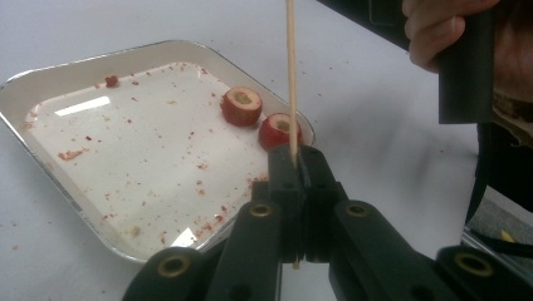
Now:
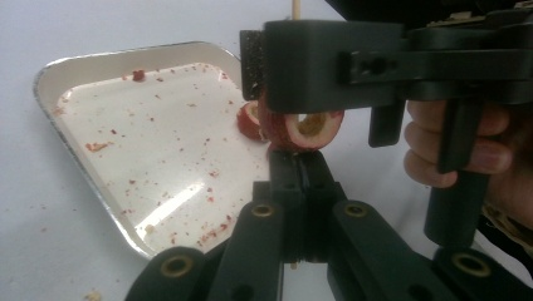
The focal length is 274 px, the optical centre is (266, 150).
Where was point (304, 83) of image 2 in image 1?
moved
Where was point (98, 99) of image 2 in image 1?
[70, 109]
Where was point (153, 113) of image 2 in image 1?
[131, 115]
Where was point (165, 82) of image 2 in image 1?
[141, 84]
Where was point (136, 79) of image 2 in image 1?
[109, 85]
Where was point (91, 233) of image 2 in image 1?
[69, 245]
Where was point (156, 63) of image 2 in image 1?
[130, 67]
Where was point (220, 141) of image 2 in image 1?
[206, 132]
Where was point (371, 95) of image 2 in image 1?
moved
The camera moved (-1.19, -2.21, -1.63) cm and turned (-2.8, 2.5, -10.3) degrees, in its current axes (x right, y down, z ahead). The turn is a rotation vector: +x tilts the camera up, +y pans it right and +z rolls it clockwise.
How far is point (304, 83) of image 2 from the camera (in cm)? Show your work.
Match in image 1: it moved, so can't triangulate
Estimated depth ~ 7.0 cm
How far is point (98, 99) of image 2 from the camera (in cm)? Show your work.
Match in image 1: (70, 109)
Lens distortion: small
With the camera's turn undone = (70, 109) rotated by (2.8, -2.5, 10.3) degrees = (61, 56)
Disparity in y = 56 - 99 = -43 px
Pixels from centre = 56 - 150 = -94 px
Depth = (focal length * move down - pixels from centre * move ahead) / disparity = (274 * (-2.21) - (-94) * (-1.63)) / (-43) = (-605.54 - 153.22) / (-43) = -758.76 / (-43) = 17.6 cm
